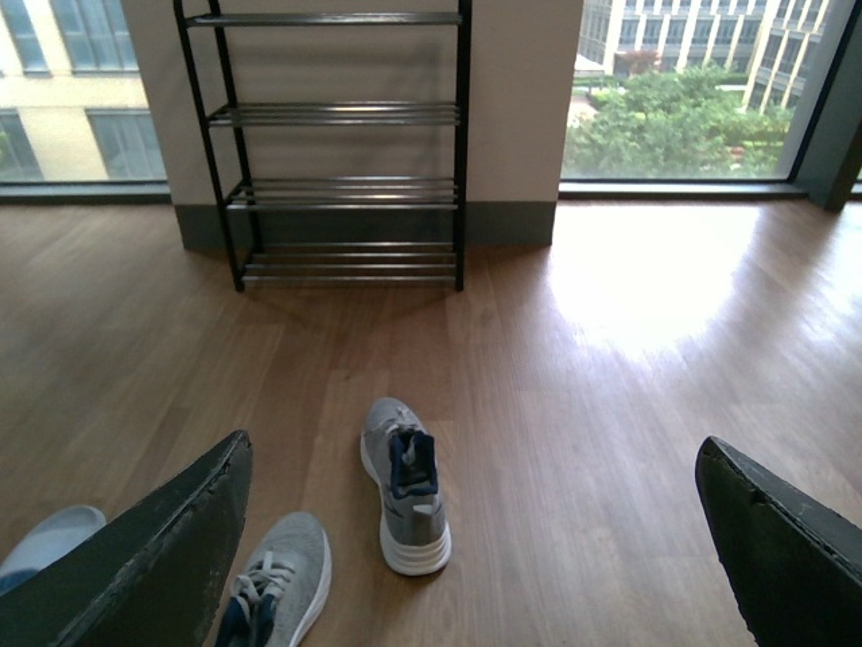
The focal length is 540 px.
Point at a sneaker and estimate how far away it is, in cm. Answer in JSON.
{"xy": [396, 448], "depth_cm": 59.3}
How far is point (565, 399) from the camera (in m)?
0.855
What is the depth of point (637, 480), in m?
0.722
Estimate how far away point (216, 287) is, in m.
1.152
